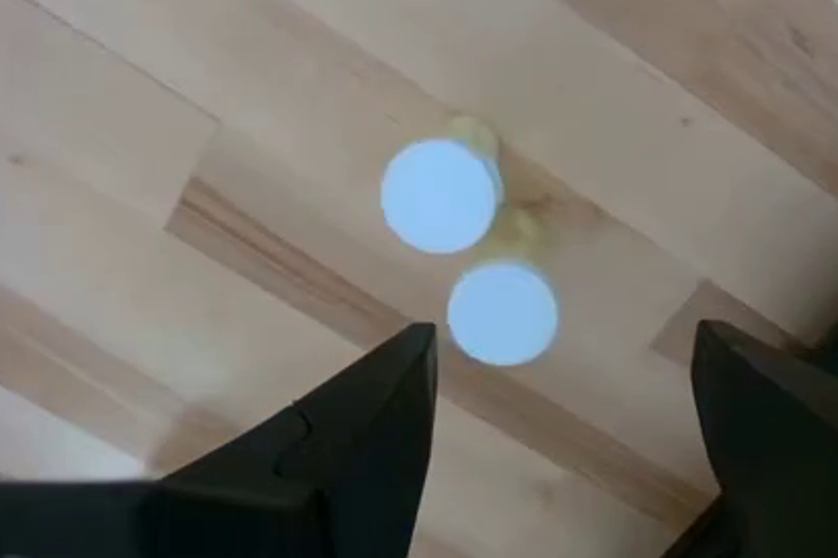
[request] Before the grasp: does the pale blue cap at (442,185) fit within a 5cm grip aperture? Write 1 for yes and 0 for no.
[reply] 1
